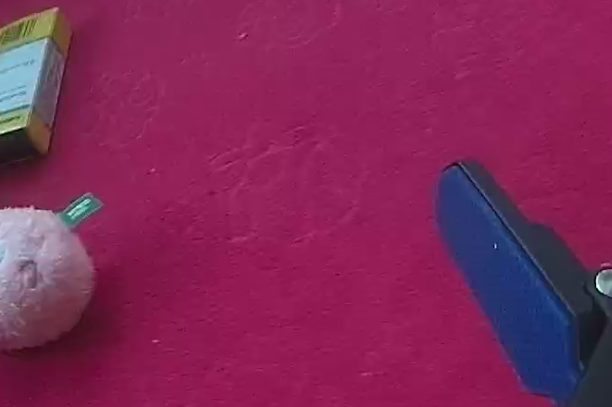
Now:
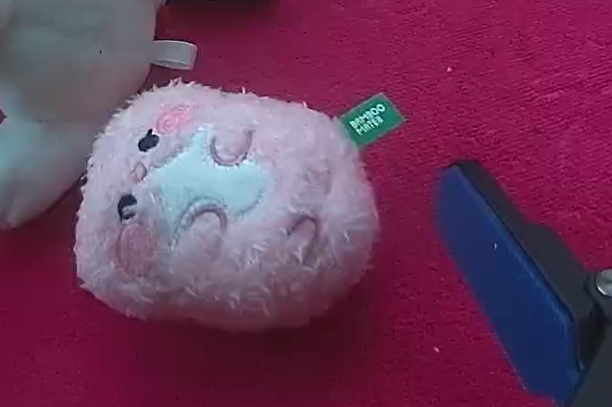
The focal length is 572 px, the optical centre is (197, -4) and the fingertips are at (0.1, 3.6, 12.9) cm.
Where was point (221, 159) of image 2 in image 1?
out of view
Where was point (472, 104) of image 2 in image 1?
[167, 187]
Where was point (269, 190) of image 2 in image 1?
[6, 251]
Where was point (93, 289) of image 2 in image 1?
out of view
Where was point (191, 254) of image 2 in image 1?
out of view
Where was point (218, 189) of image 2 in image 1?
out of view
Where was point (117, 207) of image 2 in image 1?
out of view
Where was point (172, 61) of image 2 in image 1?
out of view
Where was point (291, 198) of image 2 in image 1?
[17, 253]
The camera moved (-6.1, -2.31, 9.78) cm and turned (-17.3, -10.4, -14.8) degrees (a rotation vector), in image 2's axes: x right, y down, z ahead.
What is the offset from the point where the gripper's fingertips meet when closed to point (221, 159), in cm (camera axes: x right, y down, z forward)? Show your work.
Match in image 1: out of view, so can't triangulate
Depth by eye ≈ 12.0 cm
Right of the camera = (x - centre x) * depth / focal length = (221 - 197) * 12.0 / 572 = 0.5 cm
Down from the camera = (y - centre y) * depth / focal length = (159 - (-4)) * 12.0 / 572 = 3.4 cm
Offset = (right, down, depth) - fingertips = (0.5, 3.4, 12.0) - (0.1, 3.6, 12.9) = (0.4, -0.2, -0.9) cm
Is that point where the fingertips would close? yes
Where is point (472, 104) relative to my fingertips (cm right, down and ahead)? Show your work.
Match in image 1: (167, 187)
Lens distortion: too large to triangulate
Depth by eye ≈ 15.5 cm
Right of the camera ≈ 8.2 cm
Down from the camera ≈ 3.2 cm
Offset = (right, down, depth) - fingertips = (8.2, 3.2, 15.5) - (0.1, 3.6, 12.9) = (8.1, -0.4, 2.6) cm
Is that point where the fingertips would close? no
